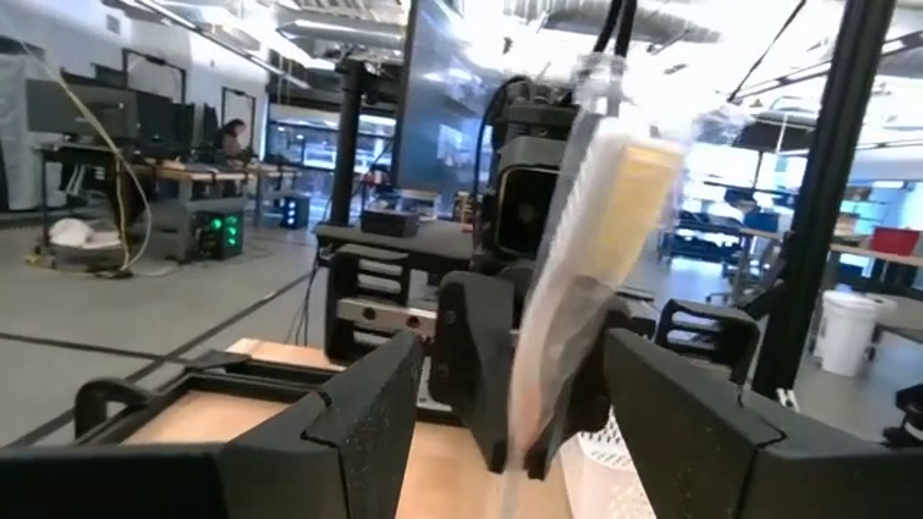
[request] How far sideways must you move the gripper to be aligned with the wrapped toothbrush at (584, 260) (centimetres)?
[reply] right: 1.4 cm
